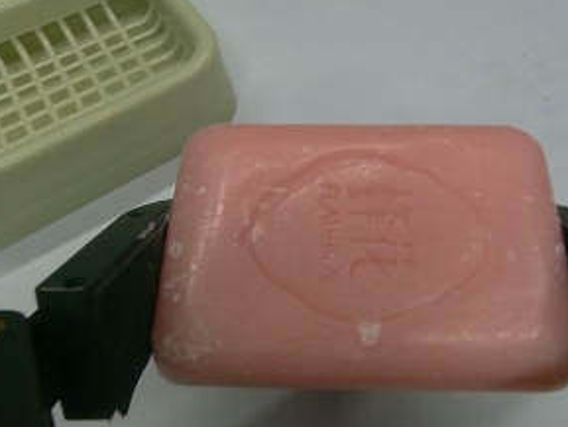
The side of the image the green soap dish near 59,85 must move toward to reach the pink soap bar is the right.
Pushing the green soap dish near 59,85 to the pink soap bar moves it, in depth from the camera, closer
The answer for where the green soap dish near 59,85 is vertically in the image relative to the pink soap bar is up.
